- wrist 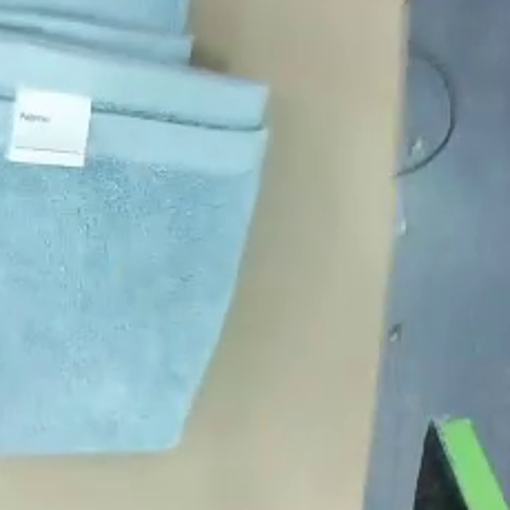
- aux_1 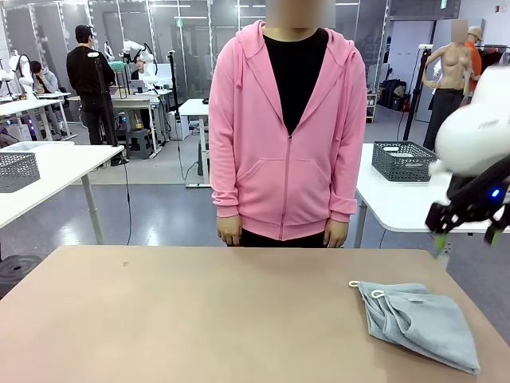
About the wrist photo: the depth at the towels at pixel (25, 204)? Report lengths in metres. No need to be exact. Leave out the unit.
0.35

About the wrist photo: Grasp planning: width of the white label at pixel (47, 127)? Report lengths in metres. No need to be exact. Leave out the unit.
0.03

